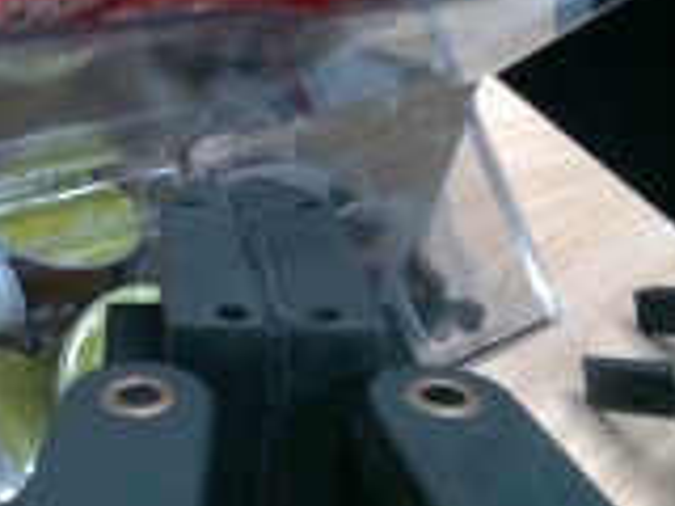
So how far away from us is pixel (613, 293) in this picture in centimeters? 51.5
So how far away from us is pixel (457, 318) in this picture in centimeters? 34.7
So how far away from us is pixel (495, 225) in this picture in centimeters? 35.0
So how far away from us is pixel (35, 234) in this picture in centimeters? 24.8
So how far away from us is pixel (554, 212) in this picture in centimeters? 54.6
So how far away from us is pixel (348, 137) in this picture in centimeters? 34.1
